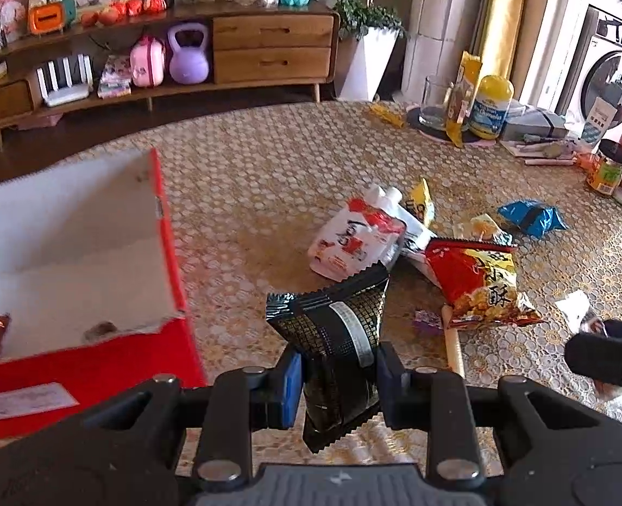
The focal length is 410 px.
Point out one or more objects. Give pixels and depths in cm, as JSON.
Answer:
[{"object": "red box", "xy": [71, 370], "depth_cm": 21.2}, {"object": "black packet", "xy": [338, 343], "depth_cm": 13.8}, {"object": "wooden sideboard", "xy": [267, 49], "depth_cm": 153.6}, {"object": "table", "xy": [289, 174], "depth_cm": 52.7}]

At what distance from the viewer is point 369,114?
2.240ft

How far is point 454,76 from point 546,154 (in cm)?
127.0

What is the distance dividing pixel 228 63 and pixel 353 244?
145.3 cm

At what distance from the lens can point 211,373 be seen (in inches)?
12.36

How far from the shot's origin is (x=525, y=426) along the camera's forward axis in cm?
6.6

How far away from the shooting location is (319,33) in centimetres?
153.0

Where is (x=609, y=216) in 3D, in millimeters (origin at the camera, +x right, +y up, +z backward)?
(476, 60, -523)

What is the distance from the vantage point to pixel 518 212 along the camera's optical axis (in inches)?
17.89

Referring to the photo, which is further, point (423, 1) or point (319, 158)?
point (423, 1)

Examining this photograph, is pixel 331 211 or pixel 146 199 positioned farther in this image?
pixel 331 211

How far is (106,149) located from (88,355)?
0.455m

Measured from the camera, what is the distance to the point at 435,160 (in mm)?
585

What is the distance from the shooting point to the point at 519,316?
32.8 centimetres

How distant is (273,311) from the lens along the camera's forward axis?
0.146 m

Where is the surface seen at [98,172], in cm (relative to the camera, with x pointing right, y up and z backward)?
(-20.8, 7.8, -35.2)

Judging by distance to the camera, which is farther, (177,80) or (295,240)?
(177,80)

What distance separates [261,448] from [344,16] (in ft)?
5.498
